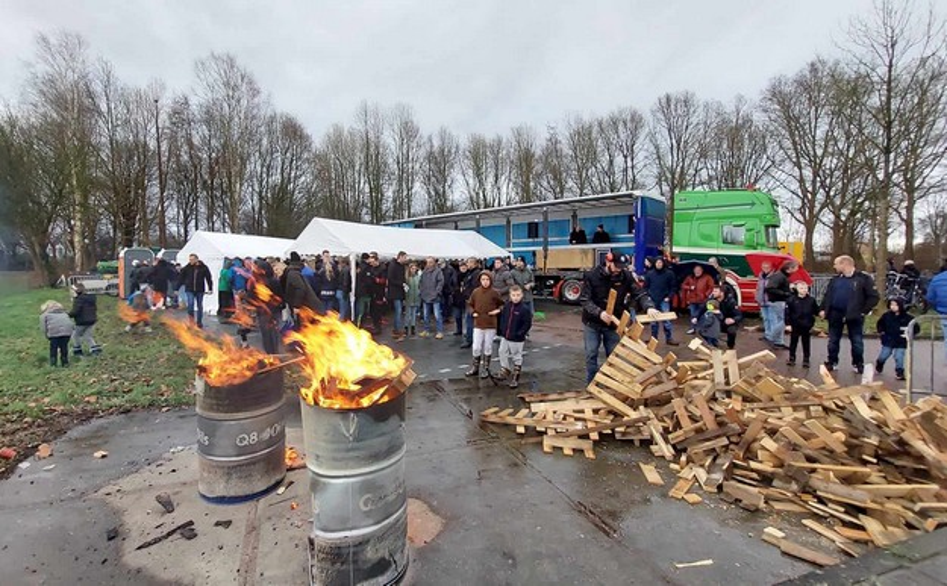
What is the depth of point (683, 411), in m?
4.68
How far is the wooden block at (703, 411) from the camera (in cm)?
454.5
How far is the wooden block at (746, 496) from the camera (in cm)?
359.6
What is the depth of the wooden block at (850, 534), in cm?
309.2
